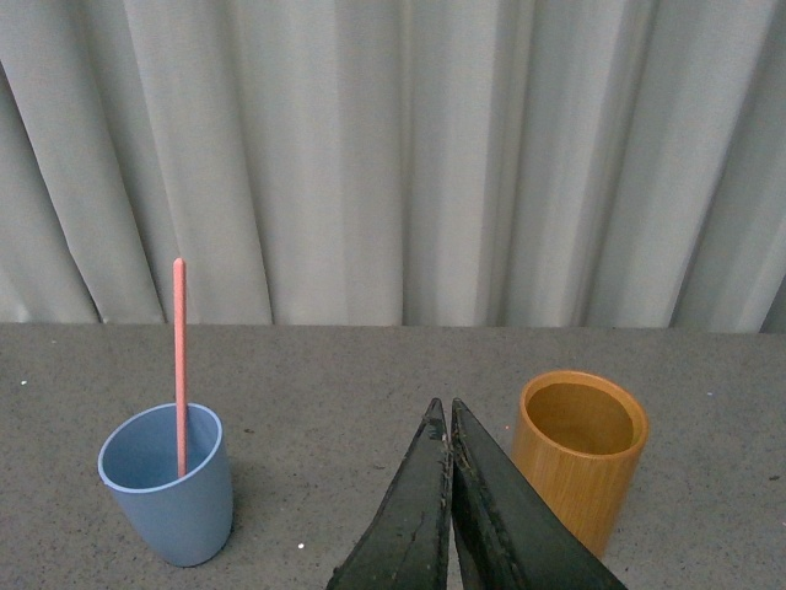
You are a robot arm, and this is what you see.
horizontal and vertical fingertip correction for the bamboo holder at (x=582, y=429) = right: 13cm and down: 20cm
the blue cup lateral side relative to the gripper = left
end effector tip to the pink chopstick distance = 28cm
